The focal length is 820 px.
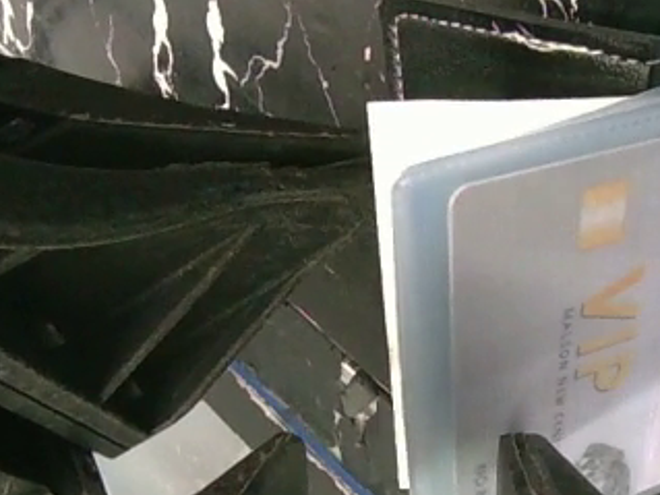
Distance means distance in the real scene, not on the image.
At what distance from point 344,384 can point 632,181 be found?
19.3 centimetres

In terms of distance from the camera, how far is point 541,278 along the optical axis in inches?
5.01

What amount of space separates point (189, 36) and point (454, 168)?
184 mm

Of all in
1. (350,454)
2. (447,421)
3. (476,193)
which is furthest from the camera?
(350,454)

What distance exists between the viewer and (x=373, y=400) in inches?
11.38

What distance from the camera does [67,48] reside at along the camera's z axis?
0.36 metres

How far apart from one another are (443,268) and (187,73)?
0.19 metres

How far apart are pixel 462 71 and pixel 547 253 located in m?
0.06

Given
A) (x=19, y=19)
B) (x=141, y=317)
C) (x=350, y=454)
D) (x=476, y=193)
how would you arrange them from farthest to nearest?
(x=19, y=19) > (x=350, y=454) > (x=141, y=317) > (x=476, y=193)

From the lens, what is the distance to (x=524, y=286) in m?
0.13

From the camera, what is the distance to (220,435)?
0.44 metres

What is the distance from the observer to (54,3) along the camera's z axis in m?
0.35

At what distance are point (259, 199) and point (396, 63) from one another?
5.1cm

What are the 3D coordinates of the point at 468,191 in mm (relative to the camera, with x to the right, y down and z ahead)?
(20, -8, 115)

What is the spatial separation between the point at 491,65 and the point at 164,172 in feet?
0.22

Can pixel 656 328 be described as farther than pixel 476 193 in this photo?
Yes

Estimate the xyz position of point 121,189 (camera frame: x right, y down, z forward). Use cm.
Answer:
(-3.6, -1.0, 14.9)

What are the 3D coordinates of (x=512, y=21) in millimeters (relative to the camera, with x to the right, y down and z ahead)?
(34, -42, 156)

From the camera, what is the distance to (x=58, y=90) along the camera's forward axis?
16.1 cm

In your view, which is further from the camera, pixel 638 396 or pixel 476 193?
pixel 638 396

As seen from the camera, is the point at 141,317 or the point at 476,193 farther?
the point at 141,317

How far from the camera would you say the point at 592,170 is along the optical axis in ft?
0.40

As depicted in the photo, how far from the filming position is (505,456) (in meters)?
0.13
